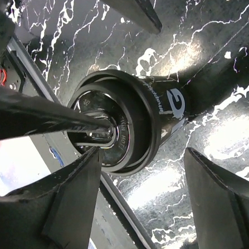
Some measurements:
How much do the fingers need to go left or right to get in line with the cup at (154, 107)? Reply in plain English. It comes to 0.009 m to the right.
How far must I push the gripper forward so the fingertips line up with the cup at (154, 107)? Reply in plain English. 0.031 m.
